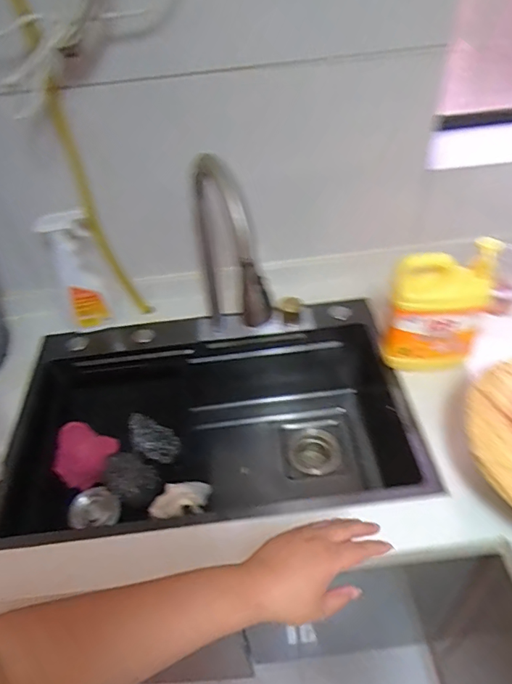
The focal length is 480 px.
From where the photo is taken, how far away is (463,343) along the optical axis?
793 millimetres

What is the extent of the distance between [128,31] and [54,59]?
0.134 m

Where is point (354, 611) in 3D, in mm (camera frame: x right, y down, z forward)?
(277, 757, 1356)

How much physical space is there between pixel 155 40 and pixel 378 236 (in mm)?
561

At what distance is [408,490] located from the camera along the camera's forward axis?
0.705 metres

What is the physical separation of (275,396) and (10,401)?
52.4 cm

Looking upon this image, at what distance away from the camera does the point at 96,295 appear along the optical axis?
37.52 inches

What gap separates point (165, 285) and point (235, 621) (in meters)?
0.749

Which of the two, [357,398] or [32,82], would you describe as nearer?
[32,82]

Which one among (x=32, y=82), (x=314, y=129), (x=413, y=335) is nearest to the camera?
(x=32, y=82)

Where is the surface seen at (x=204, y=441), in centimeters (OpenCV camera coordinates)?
(-11.0, 21.5, 103.9)

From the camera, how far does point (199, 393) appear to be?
3.328 feet

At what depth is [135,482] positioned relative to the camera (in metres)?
0.829

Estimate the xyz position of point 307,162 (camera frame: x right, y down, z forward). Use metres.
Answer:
(0.108, -0.378, 1.012)

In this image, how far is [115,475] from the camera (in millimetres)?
842

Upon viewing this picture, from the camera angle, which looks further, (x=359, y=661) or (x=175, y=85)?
(x=359, y=661)

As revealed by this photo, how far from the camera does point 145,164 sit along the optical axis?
3.050ft

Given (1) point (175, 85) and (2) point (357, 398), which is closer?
(1) point (175, 85)

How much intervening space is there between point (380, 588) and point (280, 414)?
0.642 m

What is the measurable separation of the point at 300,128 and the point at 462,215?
379 mm

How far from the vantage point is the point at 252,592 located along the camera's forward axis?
0.411 meters

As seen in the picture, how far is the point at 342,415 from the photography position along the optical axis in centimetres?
103.1

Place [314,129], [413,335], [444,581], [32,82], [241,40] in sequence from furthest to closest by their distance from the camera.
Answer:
[444,581]
[314,129]
[241,40]
[413,335]
[32,82]
